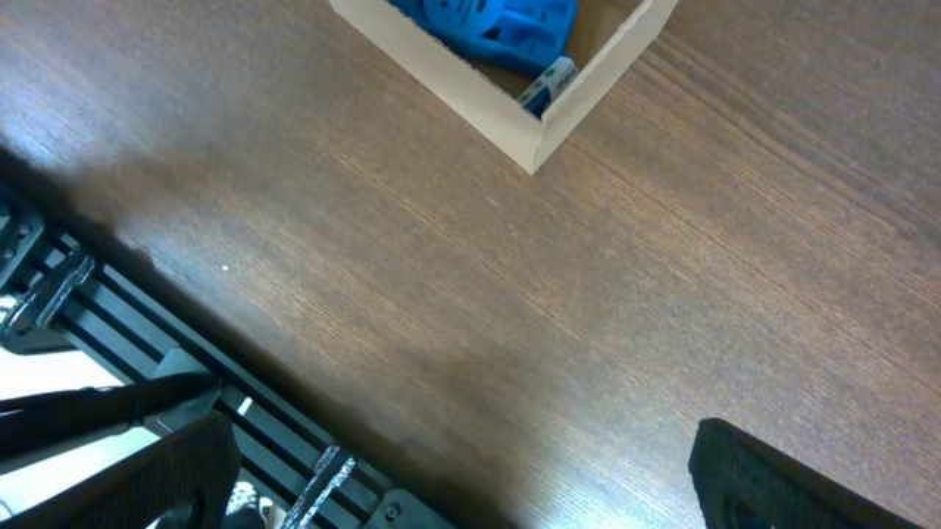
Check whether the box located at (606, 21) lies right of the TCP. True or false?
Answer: True.
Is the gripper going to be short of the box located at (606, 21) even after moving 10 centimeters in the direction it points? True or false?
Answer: True.
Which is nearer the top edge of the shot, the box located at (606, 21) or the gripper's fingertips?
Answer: The box located at (606, 21).
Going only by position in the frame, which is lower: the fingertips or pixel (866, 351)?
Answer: The fingertips.
